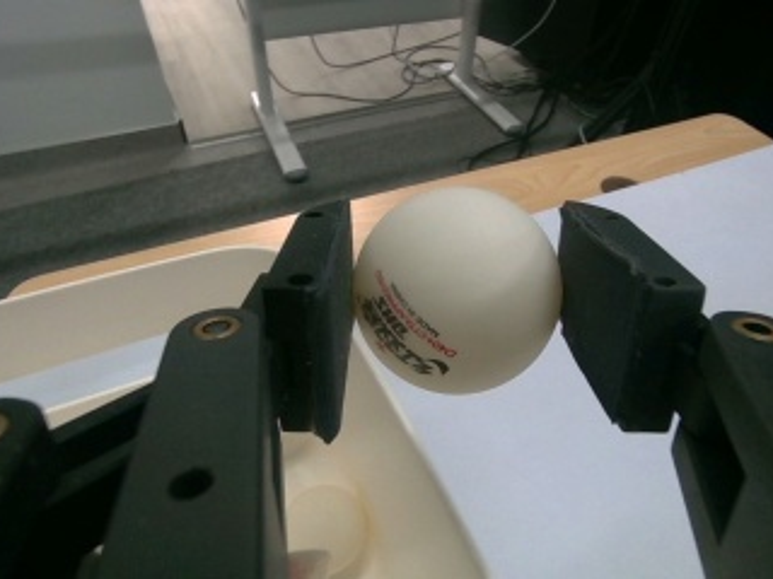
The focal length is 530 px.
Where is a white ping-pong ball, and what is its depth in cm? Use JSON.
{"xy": [460, 290], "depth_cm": 10.1}
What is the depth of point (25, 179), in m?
1.539
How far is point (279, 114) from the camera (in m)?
1.804
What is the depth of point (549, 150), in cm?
186.6
